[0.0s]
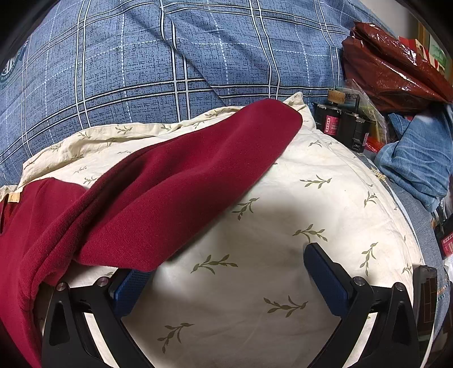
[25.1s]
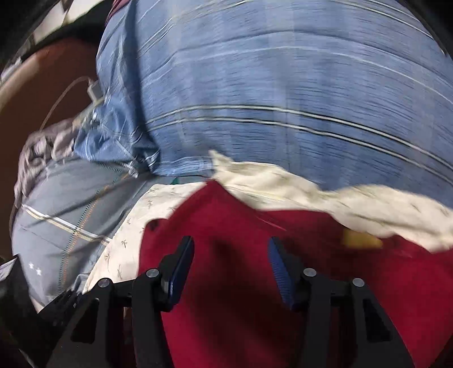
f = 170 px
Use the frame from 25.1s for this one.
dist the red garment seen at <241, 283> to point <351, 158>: 0.155 m
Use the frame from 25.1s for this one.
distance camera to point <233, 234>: 0.145 m
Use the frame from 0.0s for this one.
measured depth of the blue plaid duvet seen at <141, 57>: 0.149 m
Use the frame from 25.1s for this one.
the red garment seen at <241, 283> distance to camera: 0.118 m
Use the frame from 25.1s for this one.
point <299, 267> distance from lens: 0.078 m
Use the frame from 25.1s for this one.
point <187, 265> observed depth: 0.096 m
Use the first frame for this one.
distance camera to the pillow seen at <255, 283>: 0.087 m
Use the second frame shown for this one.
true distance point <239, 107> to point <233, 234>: 0.133 m
